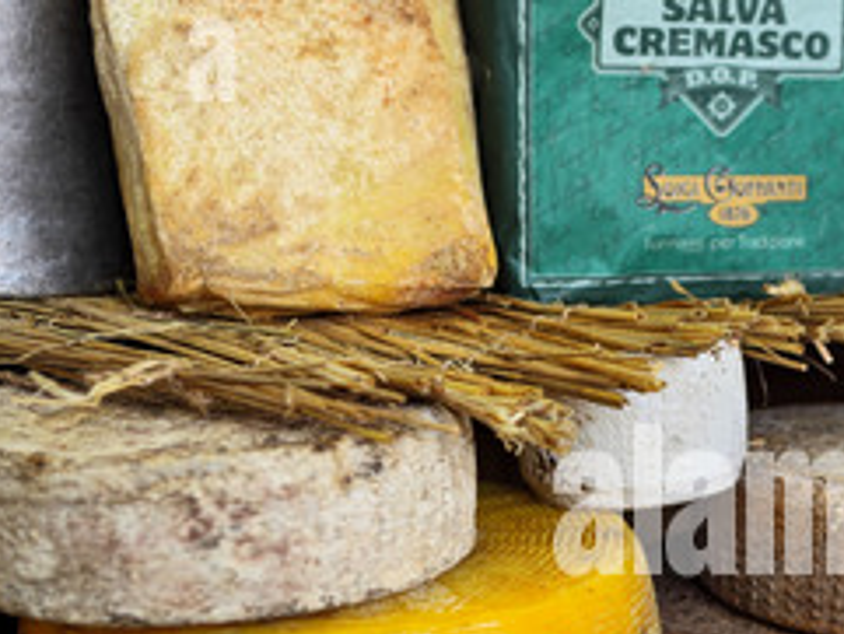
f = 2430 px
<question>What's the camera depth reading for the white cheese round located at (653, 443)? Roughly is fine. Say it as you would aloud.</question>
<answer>One thousand forty-eight millimetres.</answer>
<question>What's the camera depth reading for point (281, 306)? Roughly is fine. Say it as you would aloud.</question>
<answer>One thousand thirty-three millimetres.</answer>
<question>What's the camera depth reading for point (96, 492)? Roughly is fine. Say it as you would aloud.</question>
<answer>Nine hundred eight millimetres.</answer>
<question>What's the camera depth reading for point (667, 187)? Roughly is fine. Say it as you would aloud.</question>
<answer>One thousand one hundred thirteen millimetres.</answer>
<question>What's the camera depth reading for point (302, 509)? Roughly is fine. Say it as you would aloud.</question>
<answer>Nine hundred thirty-one millimetres.</answer>
